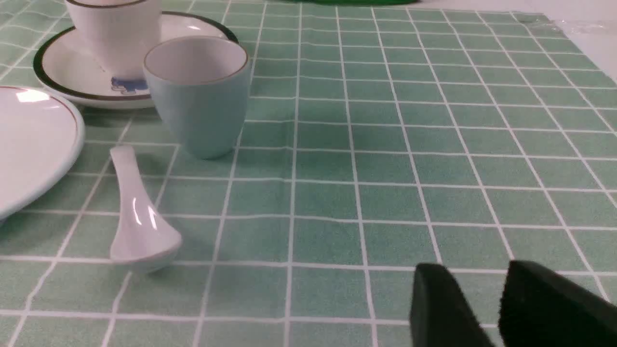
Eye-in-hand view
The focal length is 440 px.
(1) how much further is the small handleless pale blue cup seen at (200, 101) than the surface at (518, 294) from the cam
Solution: The additional distance from the camera to the small handleless pale blue cup seen at (200, 101), beyond the surface at (518, 294), is 7.6 inches.
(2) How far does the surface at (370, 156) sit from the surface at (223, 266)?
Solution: Straight-line distance, the surface at (223, 266) to the surface at (370, 156): 6.1 inches.
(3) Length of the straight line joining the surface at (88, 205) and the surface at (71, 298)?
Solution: From the surface at (88, 205) to the surface at (71, 298) it is 3.0 inches.
